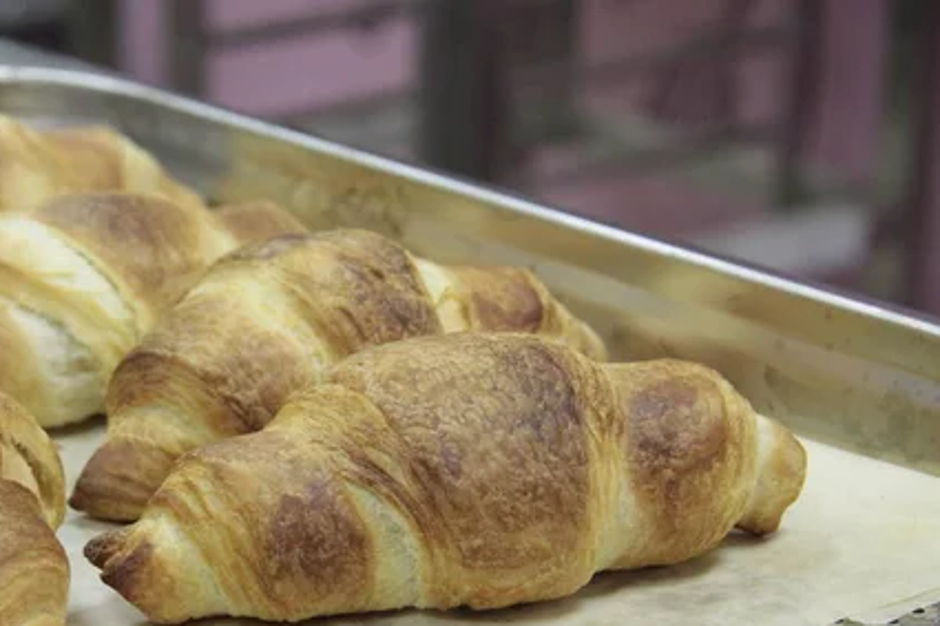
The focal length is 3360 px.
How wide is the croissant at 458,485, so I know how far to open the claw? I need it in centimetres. Approximately 5.7cm.
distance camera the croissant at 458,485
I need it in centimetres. 69.9cm or so.
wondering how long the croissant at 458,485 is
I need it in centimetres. About 15.0cm, I think.
